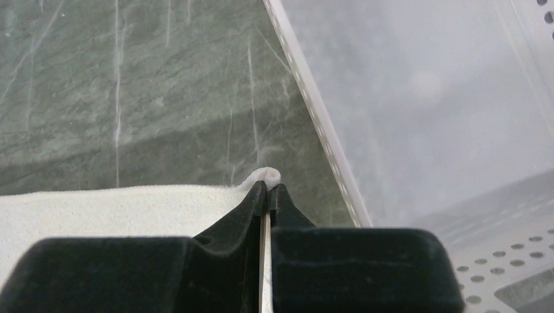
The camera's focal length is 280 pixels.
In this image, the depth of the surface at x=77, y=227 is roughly twenty-one centimetres.
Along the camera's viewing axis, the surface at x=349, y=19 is twenty-four centimetres out.
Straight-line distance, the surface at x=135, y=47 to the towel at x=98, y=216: fourteen centimetres.
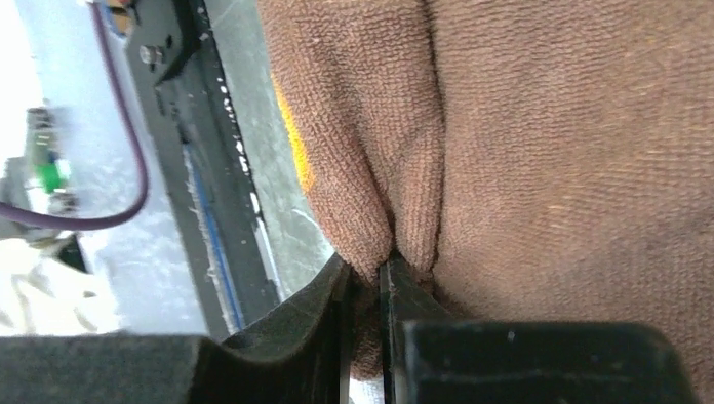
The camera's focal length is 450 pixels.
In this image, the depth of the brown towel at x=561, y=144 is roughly ten centimetres.
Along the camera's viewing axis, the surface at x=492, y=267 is eleven centimetres out.
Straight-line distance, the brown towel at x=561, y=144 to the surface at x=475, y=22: three centimetres.
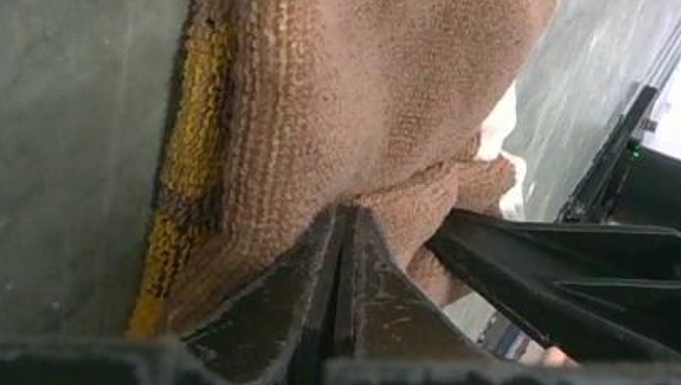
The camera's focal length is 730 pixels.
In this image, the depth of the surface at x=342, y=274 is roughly eleven centimetres.
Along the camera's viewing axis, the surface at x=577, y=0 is thirty centimetres out.
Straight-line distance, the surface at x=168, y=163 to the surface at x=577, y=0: twenty-three centimetres.
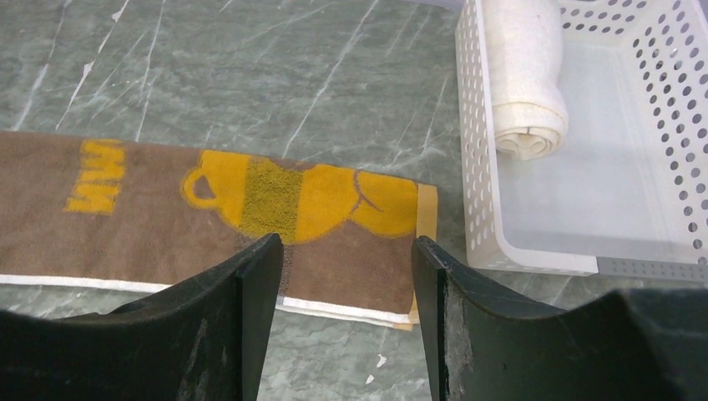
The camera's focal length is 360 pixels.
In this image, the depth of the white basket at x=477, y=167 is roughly twenty-nine centimetres.
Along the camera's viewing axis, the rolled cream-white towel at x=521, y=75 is thirty centimetres out.
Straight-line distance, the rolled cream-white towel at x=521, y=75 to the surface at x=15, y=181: forty-four centimetres.
